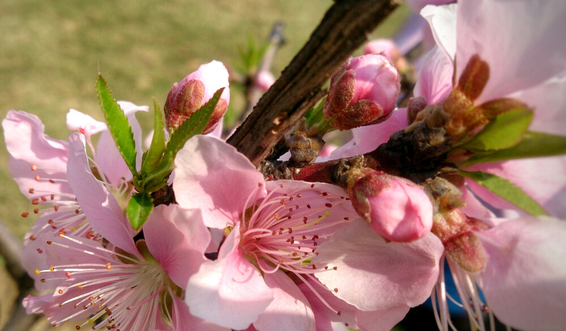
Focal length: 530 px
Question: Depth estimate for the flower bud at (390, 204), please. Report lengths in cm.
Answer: 6.7

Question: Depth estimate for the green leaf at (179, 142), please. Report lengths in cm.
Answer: 7.2

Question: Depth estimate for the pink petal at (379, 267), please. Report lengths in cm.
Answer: 7.6

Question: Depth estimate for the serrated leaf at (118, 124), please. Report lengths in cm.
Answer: 7.3

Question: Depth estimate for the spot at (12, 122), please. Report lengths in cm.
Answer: 9.2

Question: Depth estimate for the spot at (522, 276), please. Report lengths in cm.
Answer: 6.7

